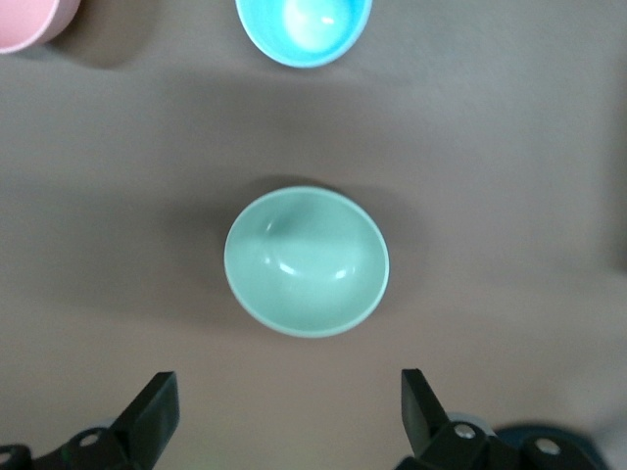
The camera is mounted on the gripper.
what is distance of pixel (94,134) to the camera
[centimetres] It's roughly 33.7 centimetres from the lens.
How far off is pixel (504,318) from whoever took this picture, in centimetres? Depth: 36.4 centimetres.
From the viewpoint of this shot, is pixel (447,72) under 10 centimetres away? No.
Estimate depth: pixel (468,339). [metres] Roughly 0.377 metres.
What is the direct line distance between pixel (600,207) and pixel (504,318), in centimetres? Roughly 12.8 centimetres in a straight line.
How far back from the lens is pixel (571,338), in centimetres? Roughly 36.4 centimetres from the viewpoint.
